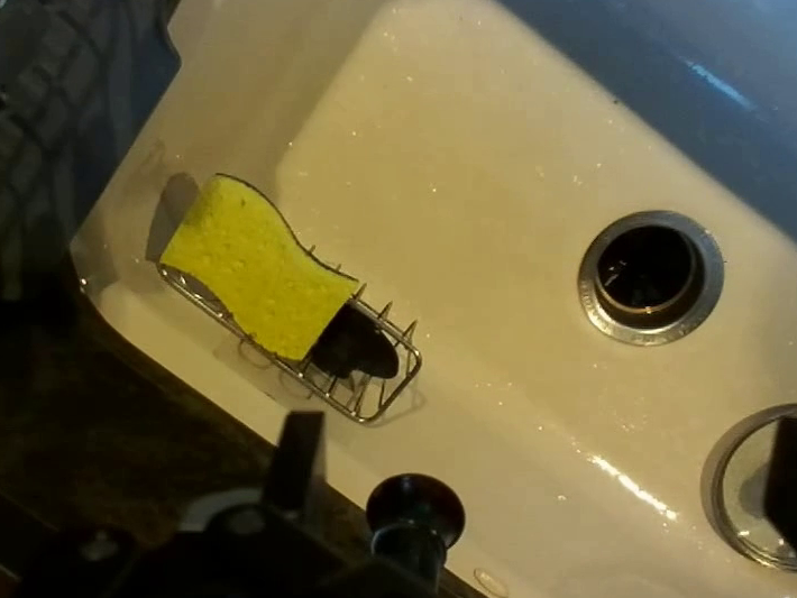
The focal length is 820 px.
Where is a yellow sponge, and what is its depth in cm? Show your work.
Pixel: (235, 249)
Opposite edges: (190, 209), (326, 324)
Apparent span = sqrt((326 - 190)^2 + (324 - 209)^2) = 178 px
True span: about 11.4 cm
Distance = focal length * true span / apparent span = 820 * 11.4 / 178 = 52.5 cm
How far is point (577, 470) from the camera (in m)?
0.731
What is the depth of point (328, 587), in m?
0.093
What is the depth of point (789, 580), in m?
0.728
